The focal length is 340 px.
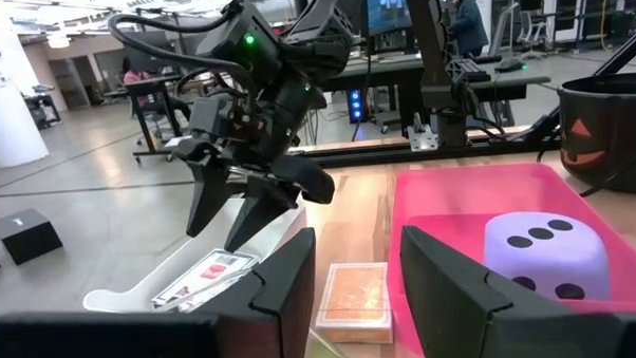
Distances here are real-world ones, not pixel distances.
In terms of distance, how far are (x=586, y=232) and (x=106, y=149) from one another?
5.869 m

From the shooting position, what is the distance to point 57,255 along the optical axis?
2369 millimetres

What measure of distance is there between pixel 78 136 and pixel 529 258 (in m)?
6.650

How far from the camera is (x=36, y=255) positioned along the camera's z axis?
2.420 metres

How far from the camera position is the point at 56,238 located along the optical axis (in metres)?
2.495

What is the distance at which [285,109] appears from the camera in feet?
1.183

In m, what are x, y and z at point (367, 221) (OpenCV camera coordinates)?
(0.071, 0.061, 0.492)

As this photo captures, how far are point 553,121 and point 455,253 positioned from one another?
2.182 feet

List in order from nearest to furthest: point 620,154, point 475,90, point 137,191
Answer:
point 620,154, point 475,90, point 137,191

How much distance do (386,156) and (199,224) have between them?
0.433 meters

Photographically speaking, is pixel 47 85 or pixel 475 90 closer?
pixel 475 90

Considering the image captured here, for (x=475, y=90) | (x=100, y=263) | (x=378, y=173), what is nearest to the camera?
(x=378, y=173)

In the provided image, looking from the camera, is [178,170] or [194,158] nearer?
[194,158]

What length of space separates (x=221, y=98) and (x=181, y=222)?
95.59 inches

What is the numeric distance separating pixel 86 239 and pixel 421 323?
300.8 cm

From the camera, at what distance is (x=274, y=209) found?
1.113ft

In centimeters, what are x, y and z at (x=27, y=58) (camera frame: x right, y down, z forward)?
(-438.8, -182.5, 527.9)

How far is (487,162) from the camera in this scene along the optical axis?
2.027 feet

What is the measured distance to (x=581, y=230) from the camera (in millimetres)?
254

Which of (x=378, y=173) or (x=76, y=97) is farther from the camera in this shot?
(x=76, y=97)

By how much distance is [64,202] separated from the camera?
336.3 cm

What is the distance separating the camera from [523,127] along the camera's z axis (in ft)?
2.399

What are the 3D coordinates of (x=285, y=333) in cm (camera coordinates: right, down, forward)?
(-0.6, 2.9, 6.5)
